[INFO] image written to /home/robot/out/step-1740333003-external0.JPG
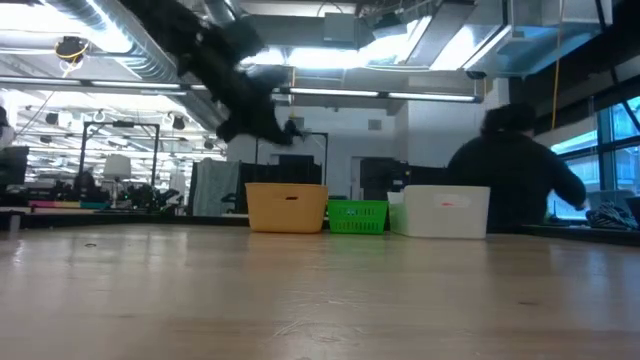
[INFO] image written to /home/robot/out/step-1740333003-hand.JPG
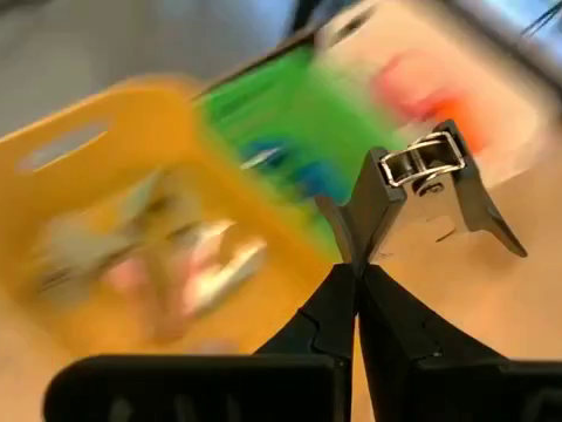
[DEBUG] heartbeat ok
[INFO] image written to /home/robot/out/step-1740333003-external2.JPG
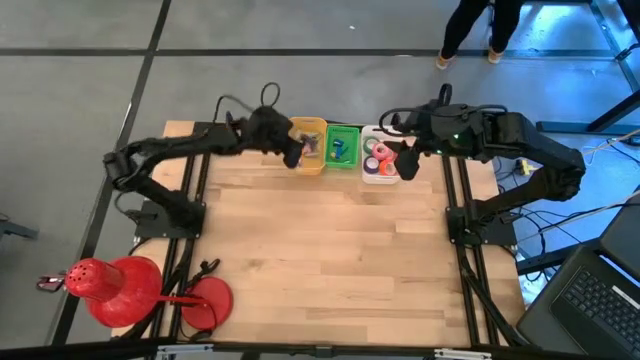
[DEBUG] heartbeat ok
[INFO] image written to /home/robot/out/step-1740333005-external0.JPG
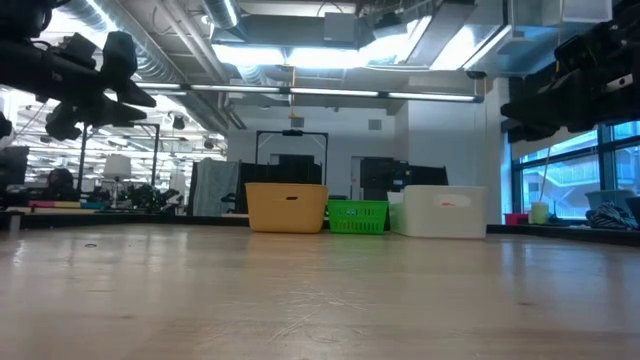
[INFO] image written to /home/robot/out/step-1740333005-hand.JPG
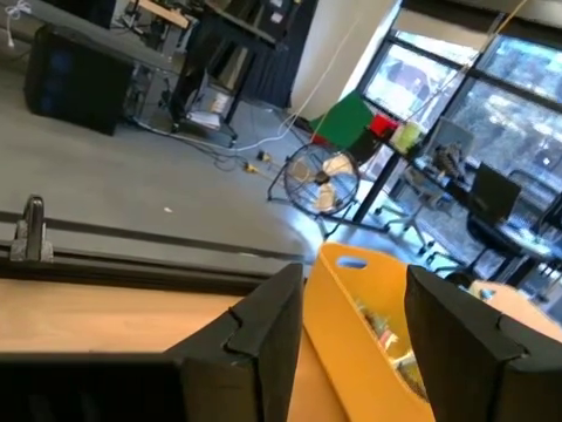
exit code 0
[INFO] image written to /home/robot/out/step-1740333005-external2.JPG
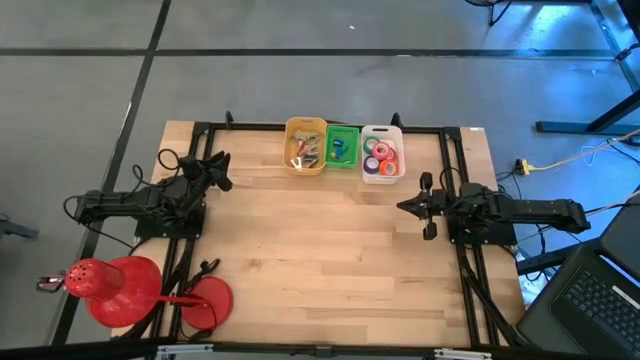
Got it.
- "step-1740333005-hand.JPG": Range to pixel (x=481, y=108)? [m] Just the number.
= 3.644
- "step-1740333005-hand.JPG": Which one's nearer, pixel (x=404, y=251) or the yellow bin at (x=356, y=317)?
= yellow bin at (x=356, y=317)
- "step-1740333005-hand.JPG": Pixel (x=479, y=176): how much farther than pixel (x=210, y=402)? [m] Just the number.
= 2.195
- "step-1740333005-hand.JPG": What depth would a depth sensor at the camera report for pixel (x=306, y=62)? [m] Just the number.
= 4.476
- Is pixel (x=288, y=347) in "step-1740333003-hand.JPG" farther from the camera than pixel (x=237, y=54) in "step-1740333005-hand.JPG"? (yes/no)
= no
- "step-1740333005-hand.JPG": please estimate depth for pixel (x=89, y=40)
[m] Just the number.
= 2.363
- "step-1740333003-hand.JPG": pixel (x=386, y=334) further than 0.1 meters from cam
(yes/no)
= no
